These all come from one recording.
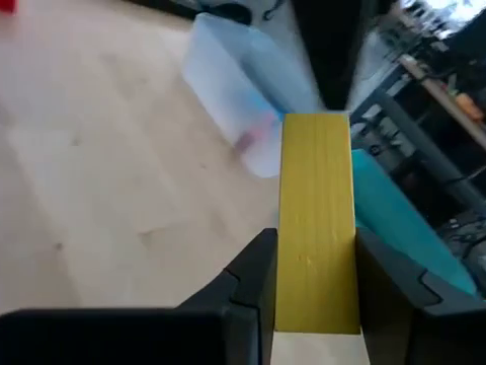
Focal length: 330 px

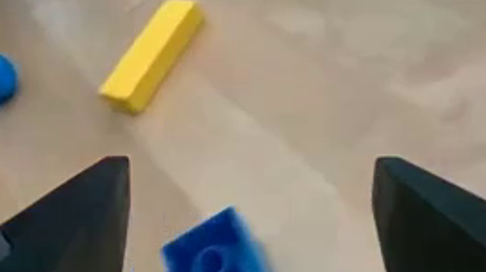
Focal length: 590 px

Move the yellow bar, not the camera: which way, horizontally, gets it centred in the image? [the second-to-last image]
left
